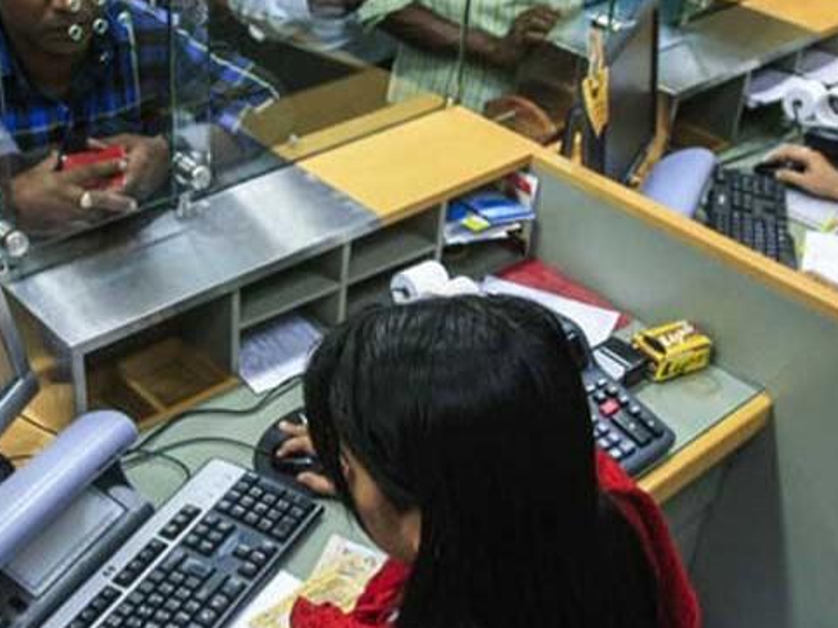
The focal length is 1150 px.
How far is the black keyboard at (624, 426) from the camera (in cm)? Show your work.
Edge pixels: (584, 375), (670, 452)
Physical span: about 15.8 cm
Span in pixels = sqrt((670 - 584)^2 + (452 - 375)^2) = 115 px
Distance = focal length * physical span / span in pixels = 1150 * 15.8 / 115 = 158.0 cm
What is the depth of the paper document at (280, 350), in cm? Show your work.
Edge pixels: (237, 370), (322, 336)
Physical span: about 13.4 cm
Span in pixels = sqrt((322 - 237)^2 + (370 - 336)^2) = 92 px
Distance = focal length * physical span / span in pixels = 1150 * 13.4 / 92 = 167.5 cm
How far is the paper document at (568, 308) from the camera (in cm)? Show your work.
Edge pixels: (479, 284), (617, 328)
Physical span: about 22.9 cm
Span in pixels = sqrt((617 - 479)^2 + (328 - 284)^2) = 145 px
Distance = focal length * physical span / span in pixels = 1150 * 22.9 / 145 = 181.6 cm
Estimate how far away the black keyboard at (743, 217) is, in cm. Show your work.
Edge pixels: (701, 206), (797, 252)
Physical span: about 20.1 cm
Span in pixels = sqrt((797 - 701)^2 + (252 - 206)^2) = 106 px
Distance = focal length * physical span / span in pixels = 1150 * 20.1 / 106 = 218.1 cm
